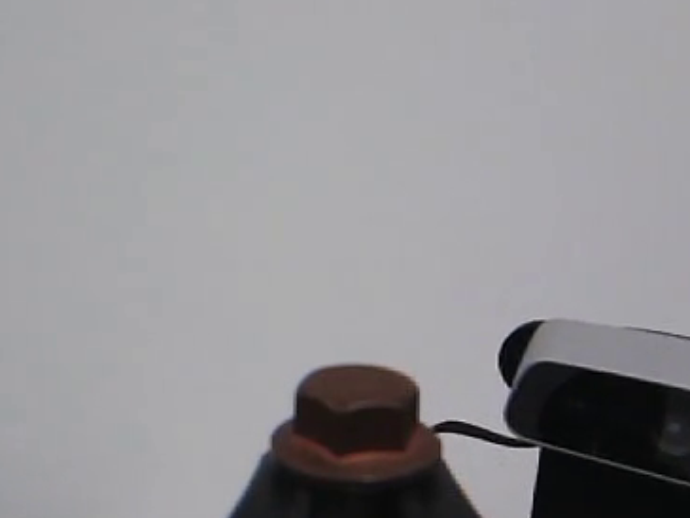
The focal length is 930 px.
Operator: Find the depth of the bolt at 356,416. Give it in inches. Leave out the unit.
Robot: 4.2
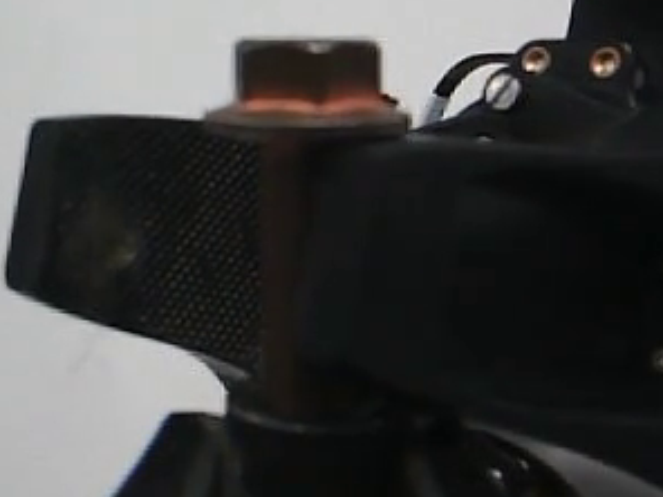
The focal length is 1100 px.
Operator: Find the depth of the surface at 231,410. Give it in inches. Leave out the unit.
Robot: 4.2
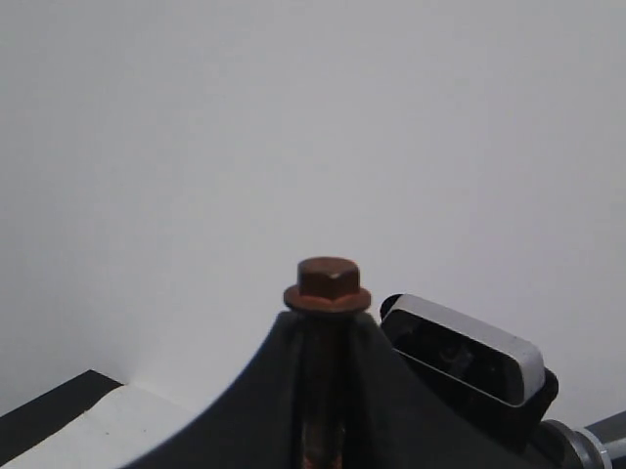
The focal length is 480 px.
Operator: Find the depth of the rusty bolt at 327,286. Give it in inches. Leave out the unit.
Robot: 4.1
